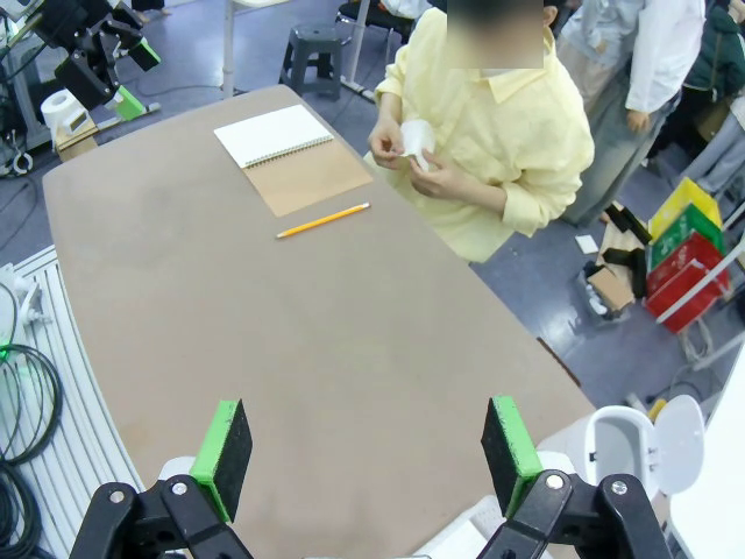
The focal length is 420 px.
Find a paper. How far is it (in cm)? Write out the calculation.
Location: (416, 141)
Opposite edges: (402, 145), (434, 143)
Span in pixels = sqrt((434 - 402)^2 + (145 - 143)^2) = 32 px
Physical span ≈ 6.6 cm
Depth = focal length * physical span / span in pixels = 420 * 6.6 / 32 = 86.6 cm
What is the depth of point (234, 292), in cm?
59.9
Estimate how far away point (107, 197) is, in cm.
64.9
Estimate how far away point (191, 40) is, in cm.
269.0
